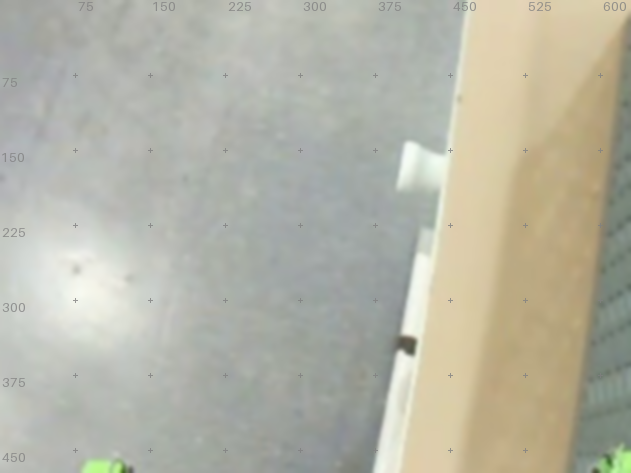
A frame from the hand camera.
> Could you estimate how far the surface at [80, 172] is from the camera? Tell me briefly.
About 1.278 metres.
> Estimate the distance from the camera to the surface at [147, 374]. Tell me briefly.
1.192 metres.
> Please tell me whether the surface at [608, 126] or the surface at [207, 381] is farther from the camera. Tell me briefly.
I'd go with the surface at [207, 381].
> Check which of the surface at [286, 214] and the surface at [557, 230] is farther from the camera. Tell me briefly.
The farther one is the surface at [286, 214].
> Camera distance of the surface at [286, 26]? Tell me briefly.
It's roughly 1.359 metres from the lens.
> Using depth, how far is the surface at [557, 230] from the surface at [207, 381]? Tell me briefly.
It's about 0.868 metres.
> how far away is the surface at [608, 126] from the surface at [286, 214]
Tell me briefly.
Looks like 0.877 metres.
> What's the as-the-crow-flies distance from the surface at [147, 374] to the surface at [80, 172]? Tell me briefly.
Estimated: 0.334 metres.
